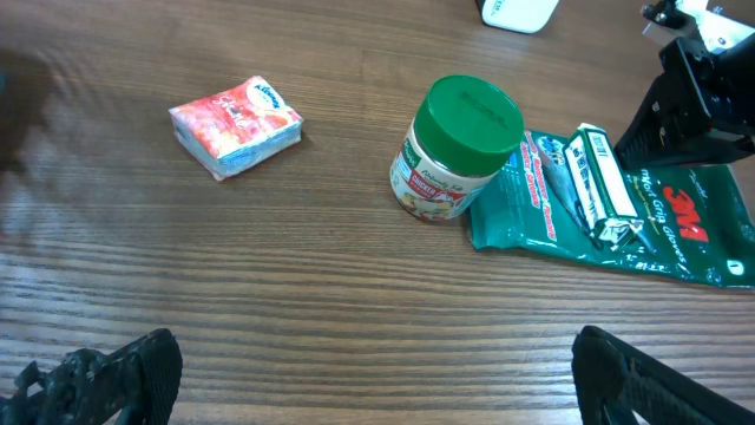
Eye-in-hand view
[request] The ribbed green cap located at (467, 122) within 30cm of the fingers' ends? Write 1 for yes and 0 for no.
[reply] 1
